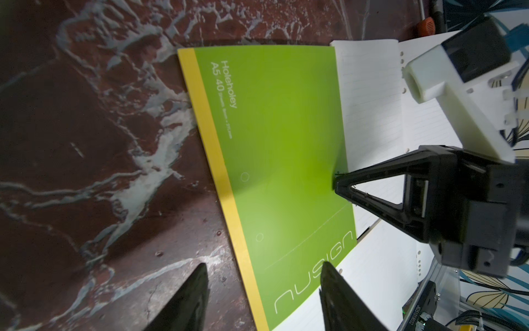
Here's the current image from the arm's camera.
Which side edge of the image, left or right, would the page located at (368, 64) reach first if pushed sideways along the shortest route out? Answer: right
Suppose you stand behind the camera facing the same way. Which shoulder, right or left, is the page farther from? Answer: left
